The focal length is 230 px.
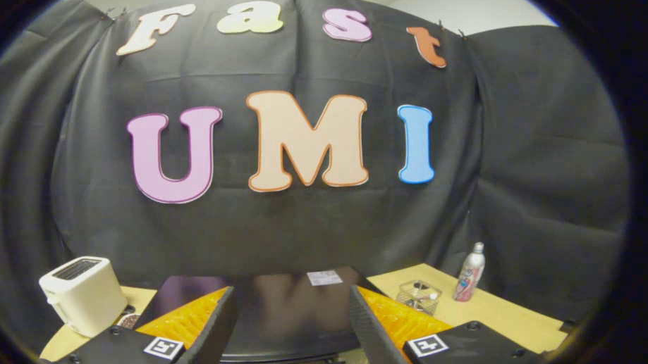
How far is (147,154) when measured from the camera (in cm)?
50.5

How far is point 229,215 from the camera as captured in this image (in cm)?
58.2

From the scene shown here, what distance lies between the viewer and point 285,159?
62.1 cm

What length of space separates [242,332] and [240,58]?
29.17 inches

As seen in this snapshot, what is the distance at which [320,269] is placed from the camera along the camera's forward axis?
26.15 inches

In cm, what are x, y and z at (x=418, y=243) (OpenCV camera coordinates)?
(35.1, 24.7, 76.7)

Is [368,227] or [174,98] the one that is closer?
[174,98]

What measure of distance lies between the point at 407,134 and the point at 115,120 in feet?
3.099

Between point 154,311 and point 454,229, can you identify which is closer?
point 154,311

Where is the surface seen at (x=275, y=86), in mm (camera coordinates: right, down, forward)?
(-131, -318, 600)

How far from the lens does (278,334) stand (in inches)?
7.22

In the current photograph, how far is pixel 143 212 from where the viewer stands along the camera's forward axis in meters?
0.506

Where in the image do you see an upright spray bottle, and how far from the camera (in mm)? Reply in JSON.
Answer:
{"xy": [469, 273], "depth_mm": 473}

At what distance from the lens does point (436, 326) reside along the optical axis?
78mm

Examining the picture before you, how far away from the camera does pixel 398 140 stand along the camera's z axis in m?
0.725

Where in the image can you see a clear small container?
[419,296]

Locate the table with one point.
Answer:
(519, 330)

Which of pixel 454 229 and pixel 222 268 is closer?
pixel 222 268

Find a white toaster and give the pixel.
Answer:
[82, 294]

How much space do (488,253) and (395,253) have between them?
49.1 cm

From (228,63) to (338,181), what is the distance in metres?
0.528
